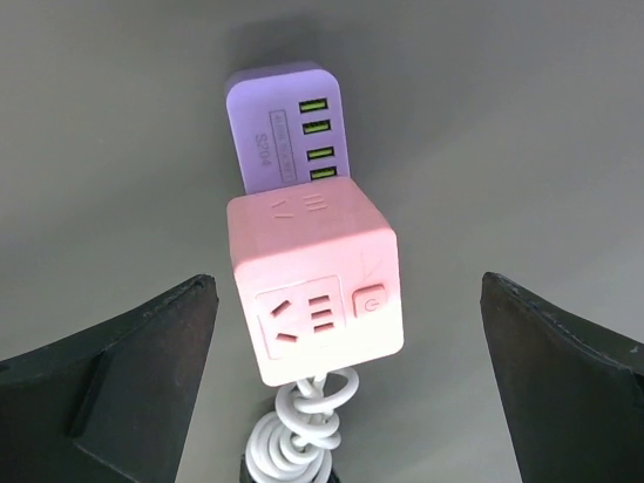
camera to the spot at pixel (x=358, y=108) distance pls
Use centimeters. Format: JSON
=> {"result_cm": 23.4}
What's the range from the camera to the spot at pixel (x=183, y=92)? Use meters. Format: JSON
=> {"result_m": 0.214}
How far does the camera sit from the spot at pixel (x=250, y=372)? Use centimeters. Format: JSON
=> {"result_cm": 30.8}
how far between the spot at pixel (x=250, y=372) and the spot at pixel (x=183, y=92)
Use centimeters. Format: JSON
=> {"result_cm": 18.4}
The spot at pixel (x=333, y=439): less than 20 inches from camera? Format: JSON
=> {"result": true}
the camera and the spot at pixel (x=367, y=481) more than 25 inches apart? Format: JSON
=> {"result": false}
